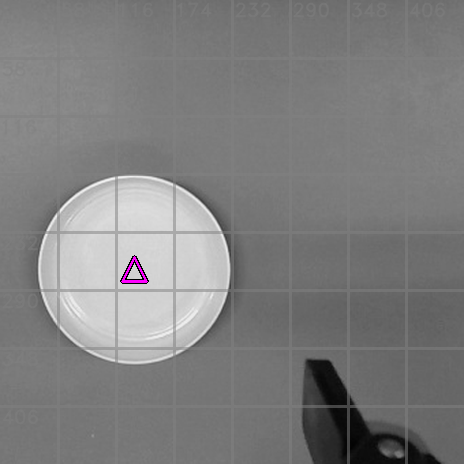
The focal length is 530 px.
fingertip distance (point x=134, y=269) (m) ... 0.41
